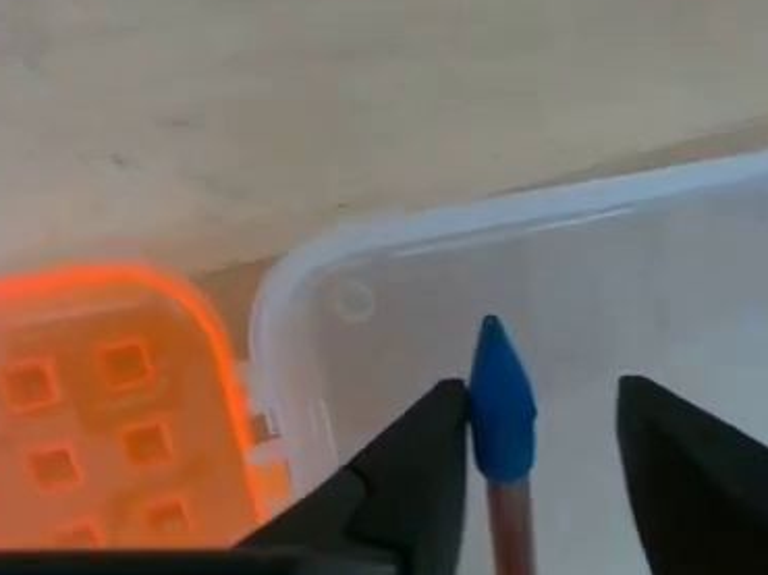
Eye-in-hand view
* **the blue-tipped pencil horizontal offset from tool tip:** 0.6cm left.
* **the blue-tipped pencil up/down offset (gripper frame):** 0.7cm up.
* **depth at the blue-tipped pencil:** 9.9cm.
